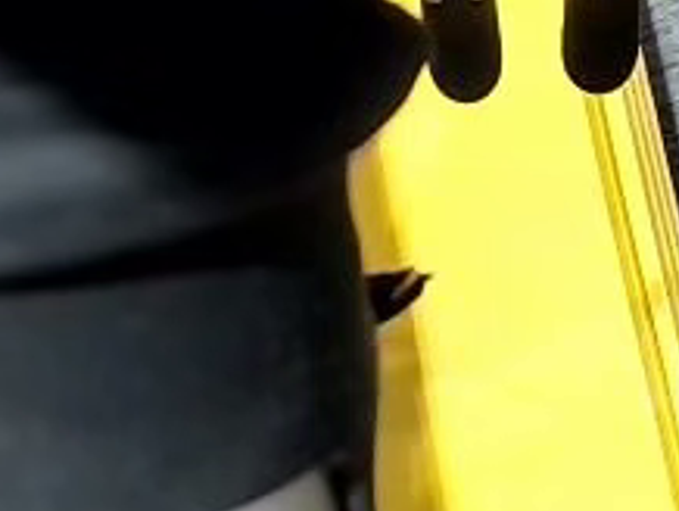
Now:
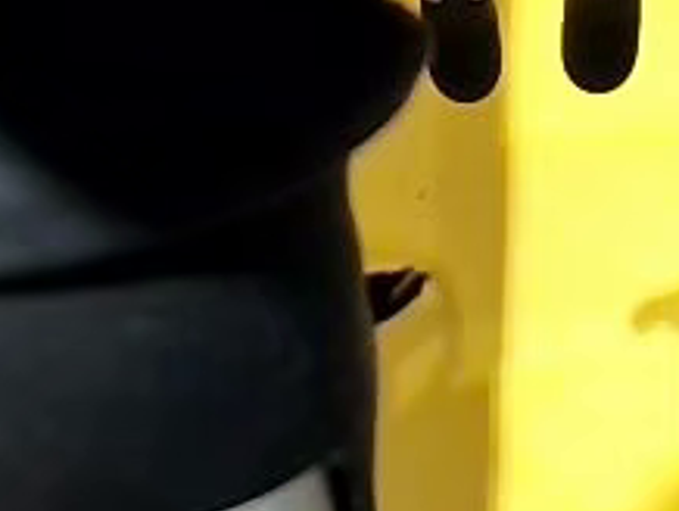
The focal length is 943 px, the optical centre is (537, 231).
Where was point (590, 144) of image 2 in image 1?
[473, 241]
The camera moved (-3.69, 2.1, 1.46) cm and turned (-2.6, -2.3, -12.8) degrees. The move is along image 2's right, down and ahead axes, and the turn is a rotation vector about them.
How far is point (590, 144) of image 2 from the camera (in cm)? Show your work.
Match in image 1: (473, 241)
Lens distortion: small
Corrected for the turn = (473, 241) rotated by (2.6, 2.3, 12.8) degrees = (515, 188)
Disparity in x = 515 - 590 = -75 px
Pixels from centre = 515 - 537 = -22 px
Depth = (focal length × move right - pixels from centre × move ahead) / disparity = (943 × (-3.69) - (-22) × 1.46) / (-75) = (-3479.67 - (-32.12)) / (-75) = -3447.55 / (-75) = 46.0 cm
